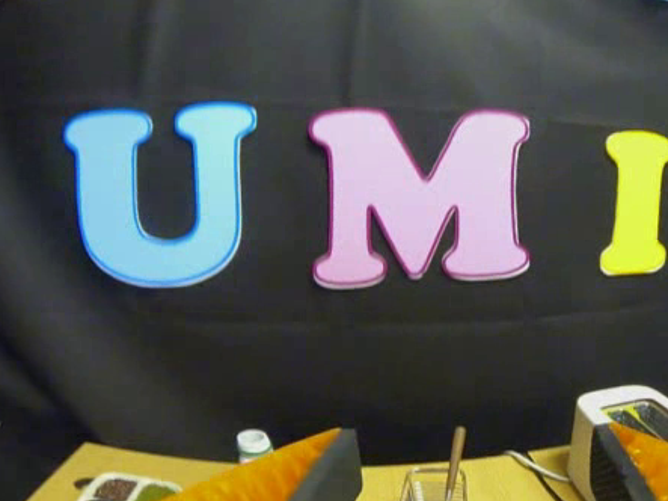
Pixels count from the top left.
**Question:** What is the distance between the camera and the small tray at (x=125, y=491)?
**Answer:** 59.8 centimetres.

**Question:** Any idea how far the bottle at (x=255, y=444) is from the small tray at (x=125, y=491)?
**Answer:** 30.9 centimetres.

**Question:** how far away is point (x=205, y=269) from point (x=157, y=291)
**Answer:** 9.9 centimetres.

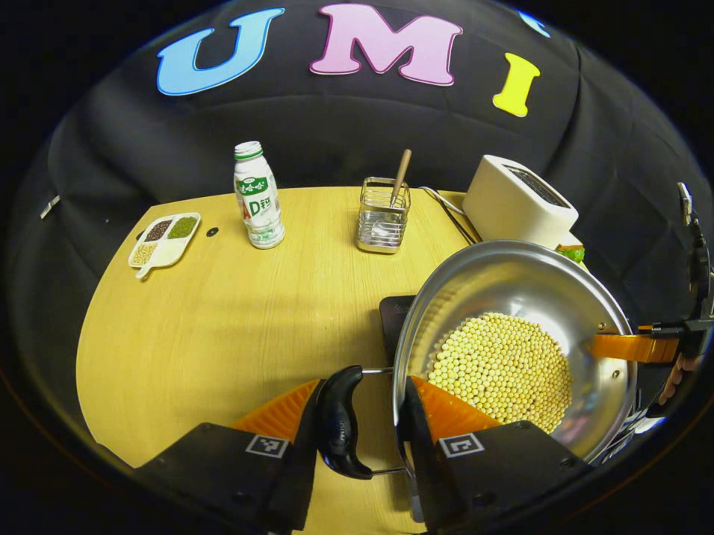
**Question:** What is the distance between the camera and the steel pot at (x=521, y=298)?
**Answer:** 20.9 centimetres.

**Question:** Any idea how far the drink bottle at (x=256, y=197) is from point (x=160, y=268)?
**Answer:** 26.1 centimetres.

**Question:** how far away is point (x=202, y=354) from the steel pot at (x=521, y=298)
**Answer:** 39.7 centimetres.

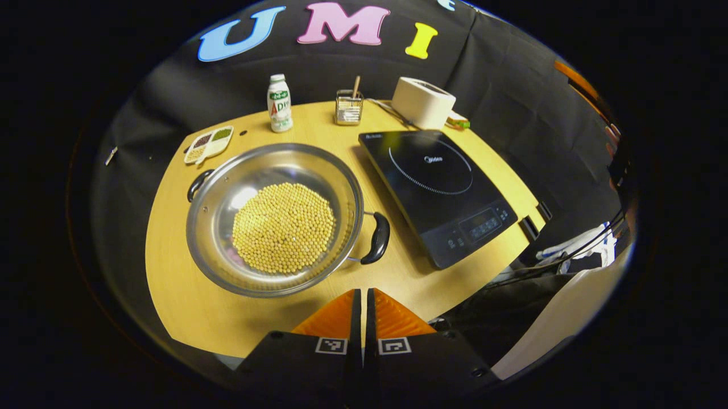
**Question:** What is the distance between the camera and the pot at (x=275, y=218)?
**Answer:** 28.0 centimetres.

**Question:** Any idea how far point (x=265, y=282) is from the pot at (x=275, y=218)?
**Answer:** 12.2 centimetres.

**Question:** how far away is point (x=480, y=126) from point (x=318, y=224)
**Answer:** 111.9 centimetres.

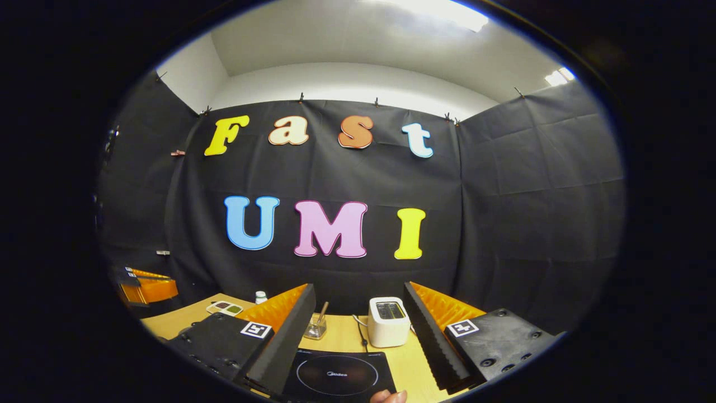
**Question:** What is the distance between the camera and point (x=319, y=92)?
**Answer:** 112.2 centimetres.

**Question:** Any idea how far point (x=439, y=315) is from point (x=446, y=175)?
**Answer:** 118.2 centimetres.

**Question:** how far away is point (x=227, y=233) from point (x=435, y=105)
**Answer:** 204.6 centimetres.

